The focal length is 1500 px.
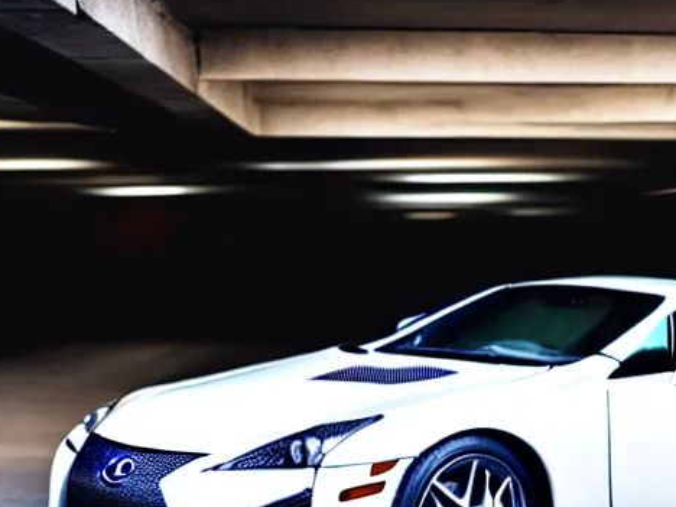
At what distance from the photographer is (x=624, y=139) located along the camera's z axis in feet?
54.2

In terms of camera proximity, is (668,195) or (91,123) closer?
(91,123)

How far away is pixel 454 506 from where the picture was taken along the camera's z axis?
19.1 ft

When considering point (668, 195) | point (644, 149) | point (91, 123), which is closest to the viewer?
point (91, 123)

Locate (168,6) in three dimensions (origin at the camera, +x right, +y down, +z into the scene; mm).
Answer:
(-1112, -1622, 10040)

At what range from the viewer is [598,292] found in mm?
7133

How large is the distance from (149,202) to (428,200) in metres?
5.57

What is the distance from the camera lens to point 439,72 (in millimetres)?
11258

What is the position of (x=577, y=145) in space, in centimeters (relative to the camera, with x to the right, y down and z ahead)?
(279, -126, 1746)

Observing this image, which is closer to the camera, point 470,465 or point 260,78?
point 470,465

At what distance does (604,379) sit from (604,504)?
1.73ft

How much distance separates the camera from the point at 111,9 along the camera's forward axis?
27.2 feet

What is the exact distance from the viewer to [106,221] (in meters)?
29.8

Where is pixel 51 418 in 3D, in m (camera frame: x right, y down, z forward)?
(-2.61, 1.50, 13.81)

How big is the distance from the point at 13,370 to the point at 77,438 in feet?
42.9

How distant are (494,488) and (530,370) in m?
0.60

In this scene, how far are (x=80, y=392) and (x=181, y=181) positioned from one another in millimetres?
5706

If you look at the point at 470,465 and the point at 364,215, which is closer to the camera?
the point at 470,465

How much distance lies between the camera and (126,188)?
75.3 ft

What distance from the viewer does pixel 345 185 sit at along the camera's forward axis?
22492 millimetres

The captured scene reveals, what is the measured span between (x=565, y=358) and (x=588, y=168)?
46.3ft

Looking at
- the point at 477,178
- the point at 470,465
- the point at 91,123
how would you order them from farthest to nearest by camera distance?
the point at 477,178
the point at 91,123
the point at 470,465

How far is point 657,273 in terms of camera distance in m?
33.8
